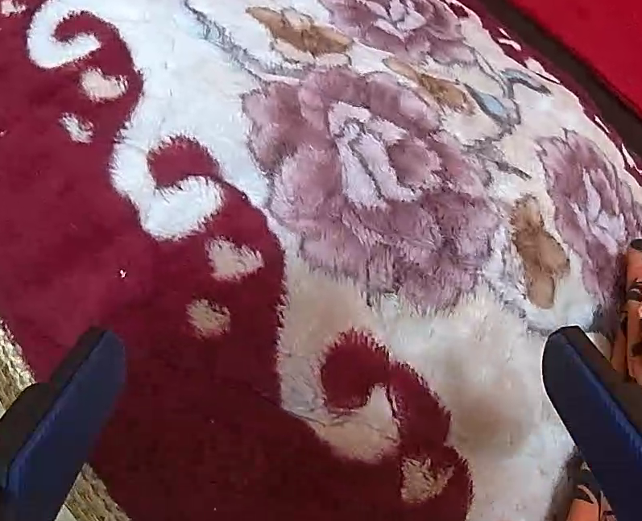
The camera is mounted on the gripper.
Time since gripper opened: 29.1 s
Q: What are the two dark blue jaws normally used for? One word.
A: Gripping
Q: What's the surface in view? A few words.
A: A fluffy floral blanket
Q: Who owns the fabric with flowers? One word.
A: Unknown
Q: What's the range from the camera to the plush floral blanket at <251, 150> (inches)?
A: Estimated at 7.8 inches.
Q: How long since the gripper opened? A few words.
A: 29.1 seconds
